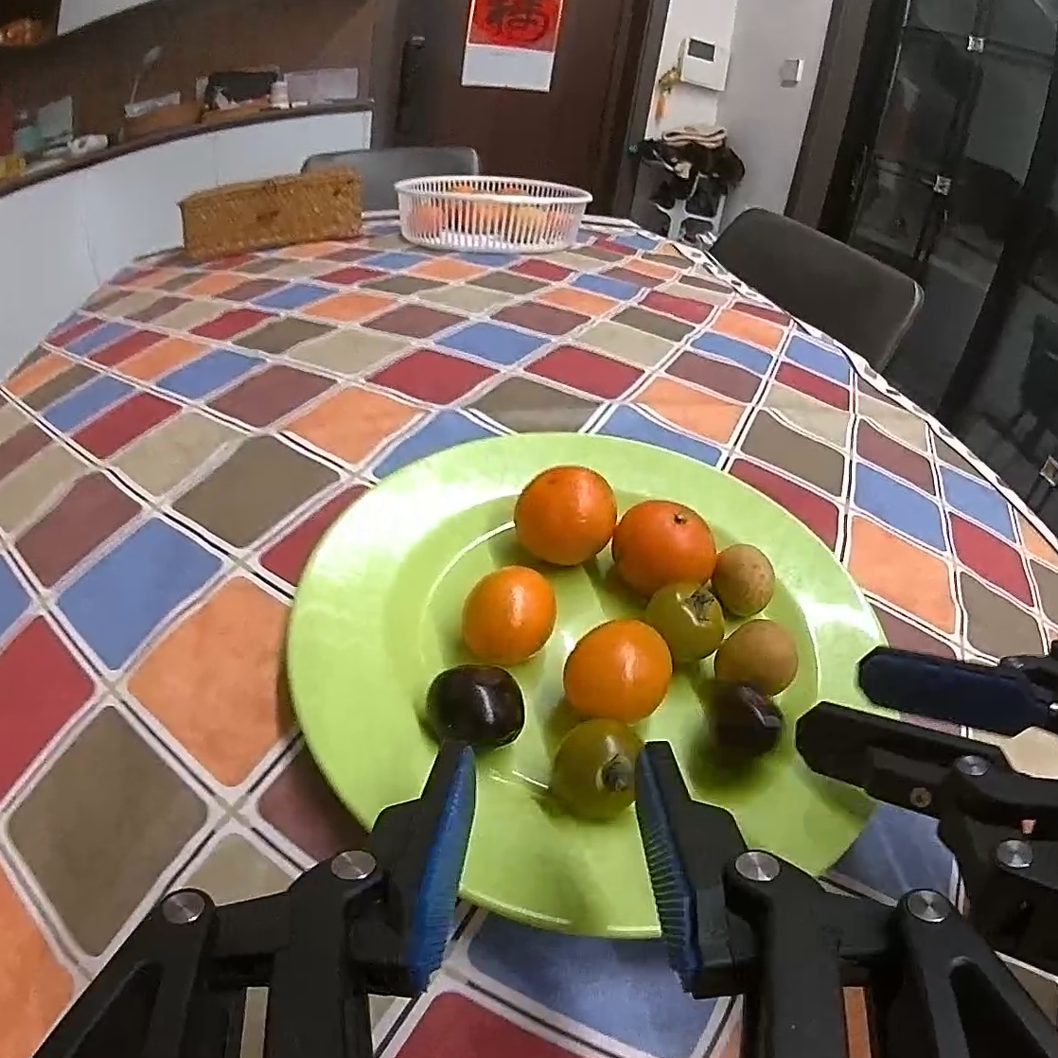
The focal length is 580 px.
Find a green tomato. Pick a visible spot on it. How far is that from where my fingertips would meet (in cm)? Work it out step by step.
Where the fingertips would meet: at (554, 762), depth ≈ 13.1 cm
Green tomato: at (684, 613), depth ≈ 19.3 cm
Ahead = object depth - fingertip depth = 19.3 - 13.1 = 6.2 cm
Right of the fingertips ≈ 4.4 cm
Down from the fingertips ≈ -3.4 cm
Straight-line distance = √(ahead² + right² + down²) = √(6.2² + 4.4² + (-3.4)²) = 8.3 cm
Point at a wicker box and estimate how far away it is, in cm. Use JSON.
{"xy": [248, 217], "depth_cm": 55.6}
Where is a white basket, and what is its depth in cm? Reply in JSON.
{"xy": [443, 212], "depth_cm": 56.7}
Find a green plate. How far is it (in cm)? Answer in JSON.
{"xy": [374, 626], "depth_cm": 18.9}
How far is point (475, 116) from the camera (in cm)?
154.4
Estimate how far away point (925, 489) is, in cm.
34.7
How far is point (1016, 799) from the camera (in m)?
0.08
